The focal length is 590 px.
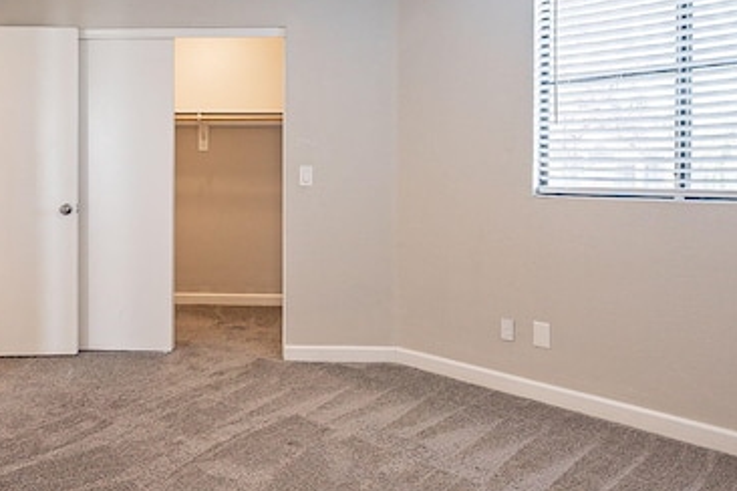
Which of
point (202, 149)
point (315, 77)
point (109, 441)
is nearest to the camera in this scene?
point (109, 441)

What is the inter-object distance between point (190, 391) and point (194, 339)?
98 cm

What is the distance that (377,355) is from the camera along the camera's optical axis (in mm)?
3812

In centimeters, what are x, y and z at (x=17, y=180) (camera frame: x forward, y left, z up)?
(329, 217, 39)

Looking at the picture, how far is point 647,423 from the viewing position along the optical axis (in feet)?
10.0

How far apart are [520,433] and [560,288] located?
758 mm

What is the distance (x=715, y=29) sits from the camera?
2.72 metres

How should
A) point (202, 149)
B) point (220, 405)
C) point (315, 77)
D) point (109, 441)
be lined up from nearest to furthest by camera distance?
point (109, 441), point (220, 405), point (315, 77), point (202, 149)

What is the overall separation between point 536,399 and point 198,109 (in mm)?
3230

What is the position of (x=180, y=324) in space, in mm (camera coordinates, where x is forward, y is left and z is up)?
(4393, 1445, -605)

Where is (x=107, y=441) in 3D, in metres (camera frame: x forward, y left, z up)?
(2.47, 1.12, -0.84)

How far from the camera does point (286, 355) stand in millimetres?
3717

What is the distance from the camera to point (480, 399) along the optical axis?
3.32 m

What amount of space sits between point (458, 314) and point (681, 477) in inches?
50.0

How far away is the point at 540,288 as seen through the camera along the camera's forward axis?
10.8 feet

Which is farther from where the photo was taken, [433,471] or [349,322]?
[349,322]

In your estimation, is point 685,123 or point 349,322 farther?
point 349,322

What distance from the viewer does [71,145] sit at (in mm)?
3361

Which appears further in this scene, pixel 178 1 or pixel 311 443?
pixel 178 1

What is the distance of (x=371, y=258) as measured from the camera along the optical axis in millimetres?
3760

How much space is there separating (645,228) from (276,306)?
9.81 ft

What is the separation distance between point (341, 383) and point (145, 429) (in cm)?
114

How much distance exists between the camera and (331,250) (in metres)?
3.72
